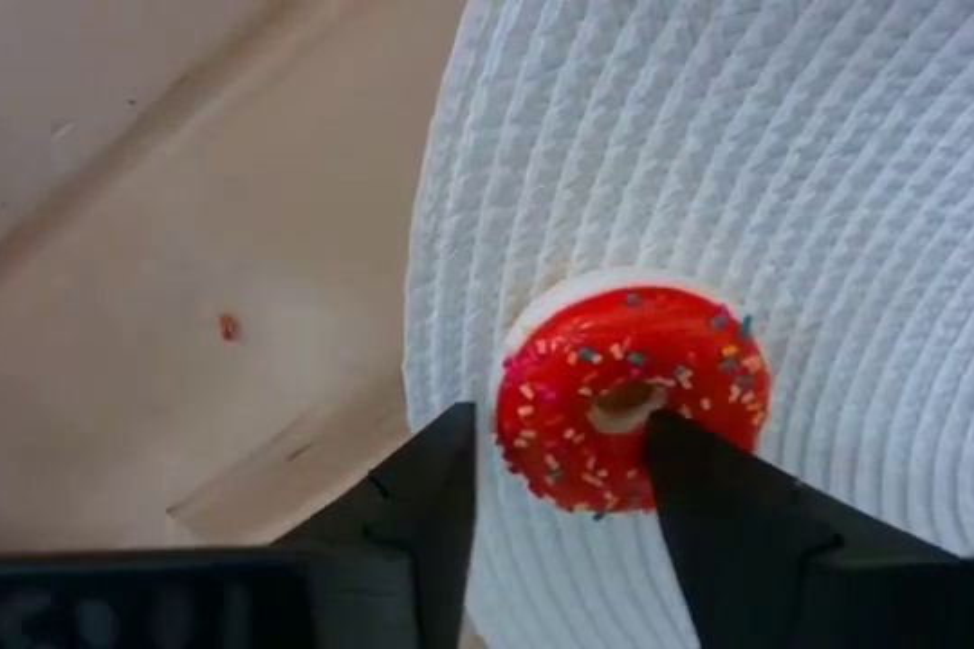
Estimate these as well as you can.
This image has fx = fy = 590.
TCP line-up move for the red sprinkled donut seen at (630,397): Right: 0.9 cm; up: 1.1 cm.
